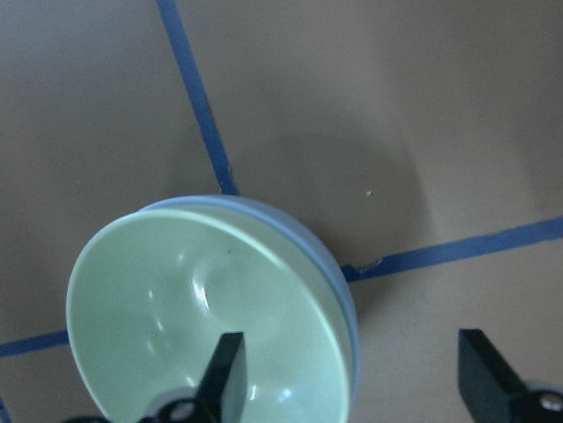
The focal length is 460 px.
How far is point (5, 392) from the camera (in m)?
0.339
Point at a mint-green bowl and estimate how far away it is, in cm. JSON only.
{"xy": [181, 272], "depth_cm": 25.3}
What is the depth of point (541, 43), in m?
0.200
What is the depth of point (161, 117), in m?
0.256
